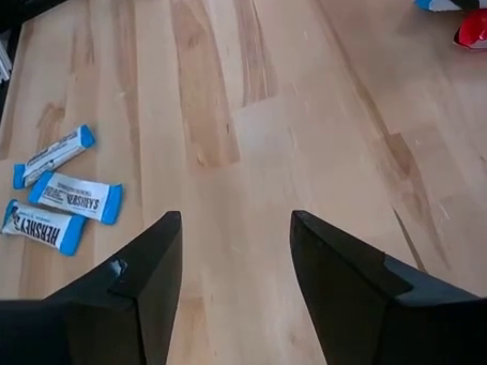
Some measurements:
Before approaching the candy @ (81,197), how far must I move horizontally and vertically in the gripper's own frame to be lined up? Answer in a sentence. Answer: Aligning the claw with the candy @ (81,197) in the end effector's frame takes 121mm left and 70mm down.
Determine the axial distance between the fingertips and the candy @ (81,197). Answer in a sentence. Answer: The fingertips would draw even with the candy @ (81,197) after a forward move of 170mm.
